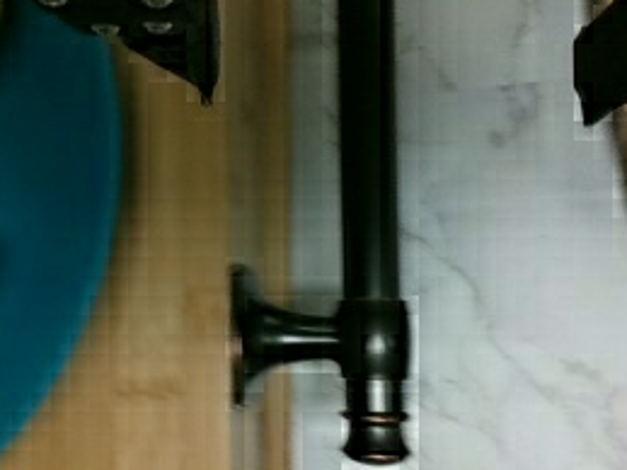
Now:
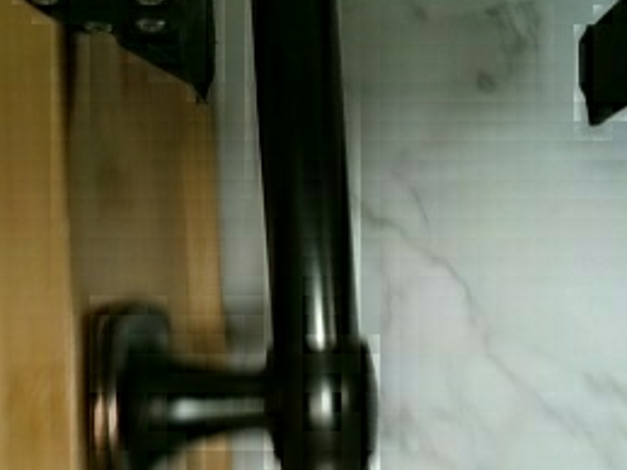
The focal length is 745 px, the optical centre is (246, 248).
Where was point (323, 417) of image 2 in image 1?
[375, 346]
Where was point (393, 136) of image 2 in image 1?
[426, 174]
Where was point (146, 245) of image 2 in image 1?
[251, 233]
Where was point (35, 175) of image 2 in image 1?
[209, 169]
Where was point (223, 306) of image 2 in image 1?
[289, 288]
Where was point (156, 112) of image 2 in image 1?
[259, 142]
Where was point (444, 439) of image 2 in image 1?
[453, 403]
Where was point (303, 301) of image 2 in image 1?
[366, 270]
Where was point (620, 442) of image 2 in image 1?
[586, 411]
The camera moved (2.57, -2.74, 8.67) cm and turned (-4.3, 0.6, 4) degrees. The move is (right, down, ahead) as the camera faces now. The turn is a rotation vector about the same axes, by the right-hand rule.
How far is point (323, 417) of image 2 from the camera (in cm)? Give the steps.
Same point in image 1: (375, 346)
Lens distortion: small
Without the rotation = (375, 346) rotated by (4.3, -0.6, -4) degrees = (371, 281)
Shift in y = 281 − 417 = -136 px
Pixels from centre = 281 − 248 = 33 px
Depth = (focal length × move down − pixels from centre × move ahead) ÷ shift = (745 × (-2.74) − 33 × 8.67) ÷ (-136) = (-2041.3 − 286.11) ÷ (-136) = -2327.41 ÷ (-136) = 17.1 cm
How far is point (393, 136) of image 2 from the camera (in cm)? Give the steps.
Same point in image 1: (426, 174)
Lens distortion: small
Without the rotation = (426, 174) rotated by (4.3, -0.6, -4) degrees = (412, 105)
Shift in y = 105 − 136 = -31 px
Pixels from centre = 105 − 248 = -143 px
Depth = (focal length × move down − pixels from centre × move ahead) ÷ shift = (745 × (-2.74) − (-143) × 8.67) ÷ (-31) = (-2041.3 − (-1239.81)) ÷ (-31) = -801.49 ÷ (-31) = 25.9 cm
